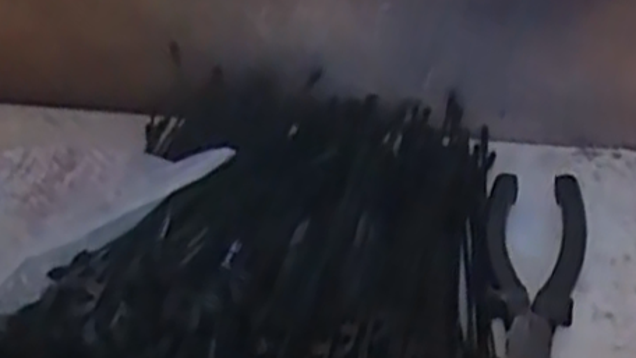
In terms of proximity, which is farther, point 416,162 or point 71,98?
point 71,98

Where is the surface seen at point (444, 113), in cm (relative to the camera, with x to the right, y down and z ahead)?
(7.7, -4.0, 57.1)

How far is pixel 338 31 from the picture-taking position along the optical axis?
0.570m

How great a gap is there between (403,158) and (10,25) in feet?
0.881

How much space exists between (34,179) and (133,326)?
109 mm

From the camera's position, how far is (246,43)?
0.584 meters

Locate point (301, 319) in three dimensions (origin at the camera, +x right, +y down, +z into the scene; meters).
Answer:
(-0.007, 0.065, 0.433)

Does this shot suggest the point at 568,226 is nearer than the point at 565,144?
Yes

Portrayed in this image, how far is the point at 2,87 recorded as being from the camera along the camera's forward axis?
64.4 cm

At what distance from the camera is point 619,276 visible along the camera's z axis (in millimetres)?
481

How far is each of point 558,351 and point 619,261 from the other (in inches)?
3.20

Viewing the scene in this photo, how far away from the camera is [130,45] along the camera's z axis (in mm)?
603

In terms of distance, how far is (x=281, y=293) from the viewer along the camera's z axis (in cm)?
44.3

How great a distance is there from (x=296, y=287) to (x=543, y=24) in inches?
8.71

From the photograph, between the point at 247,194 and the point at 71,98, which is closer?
the point at 247,194

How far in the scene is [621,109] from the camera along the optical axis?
1.841 feet

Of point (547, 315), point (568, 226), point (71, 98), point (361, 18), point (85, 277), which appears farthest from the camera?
point (71, 98)

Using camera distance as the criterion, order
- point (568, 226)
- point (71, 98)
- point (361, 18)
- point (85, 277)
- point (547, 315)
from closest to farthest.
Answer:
point (85, 277) → point (547, 315) → point (568, 226) → point (361, 18) → point (71, 98)

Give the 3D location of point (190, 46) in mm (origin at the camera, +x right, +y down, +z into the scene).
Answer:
(-78, -81, 589)

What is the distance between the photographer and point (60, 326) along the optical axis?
0.392 meters

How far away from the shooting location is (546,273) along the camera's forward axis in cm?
46.7

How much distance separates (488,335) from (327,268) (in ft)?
0.284

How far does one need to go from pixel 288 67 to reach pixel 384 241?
153mm
